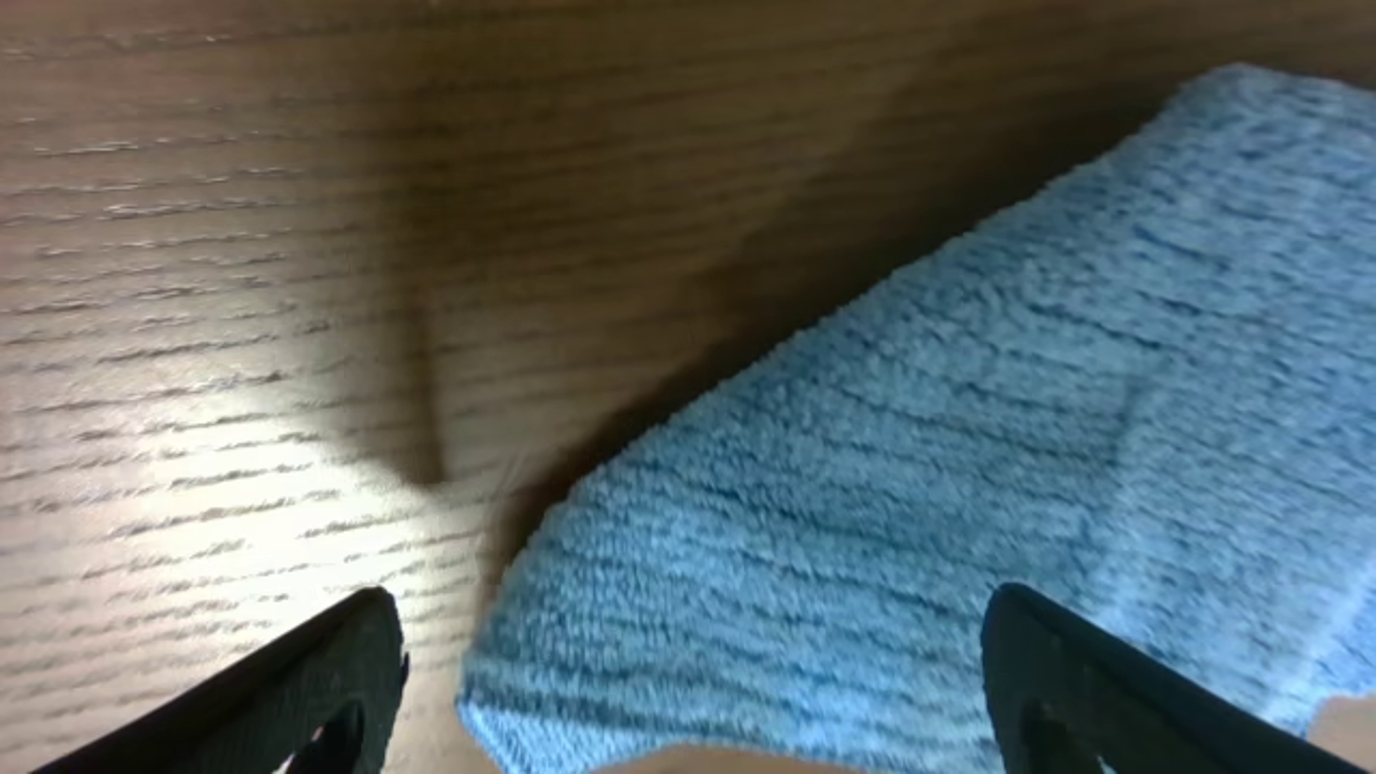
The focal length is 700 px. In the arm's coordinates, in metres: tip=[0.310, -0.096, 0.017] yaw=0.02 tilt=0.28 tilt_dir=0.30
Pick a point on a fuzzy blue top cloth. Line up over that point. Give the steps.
Fuzzy blue top cloth: at (1067, 420)
Where the gripper would land: (663, 596)
Error right in the picture: about 0.066 m
Error up in the picture: about 0.023 m
Picture right, in the arm's axes = (cos(yaw), sin(yaw)) = (cos(0.02), sin(0.02)) = (1.000, 0.020)
Picture up, in the arm's axes = (-sin(yaw), cos(yaw)) = (-0.020, 1.000)
Move = error right * picture right + error up * picture up = 0.066 * (1.000, 0.020) + 0.023 * (-0.020, 1.000) = (0.066, 0.024) m
Goal = tip + move = (0.310, -0.096) + (0.066, 0.024) = (0.376, -0.072) m
Length of the move = sqrt(0.066^2 + 0.024^2) = 0.070 m
Lined up to begin with (within 0.02 m)? 0.070 >= 0.02, so no
